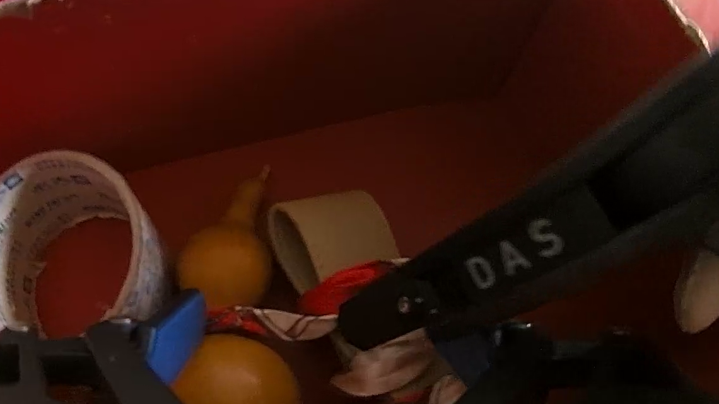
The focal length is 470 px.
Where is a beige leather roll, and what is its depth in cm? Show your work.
Pixel: (335, 232)
Edges: (274, 254), (384, 214)
Span in the image = √((384 − 274)² + (254 − 214)²) = 117 px
Physical span ≈ 4.7 cm
Distance = focal length × physical span ÷ span in the image = 470 × 4.7 ÷ 117 = 18.9 cm
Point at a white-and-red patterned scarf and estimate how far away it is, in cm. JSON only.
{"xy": [387, 365], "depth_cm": 15.3}
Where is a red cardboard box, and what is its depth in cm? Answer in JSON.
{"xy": [241, 50], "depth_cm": 17.4}
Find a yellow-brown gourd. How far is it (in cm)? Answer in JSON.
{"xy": [234, 381], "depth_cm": 14.0}
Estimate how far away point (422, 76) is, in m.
0.23
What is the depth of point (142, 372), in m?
0.07
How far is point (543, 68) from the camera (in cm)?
22.1
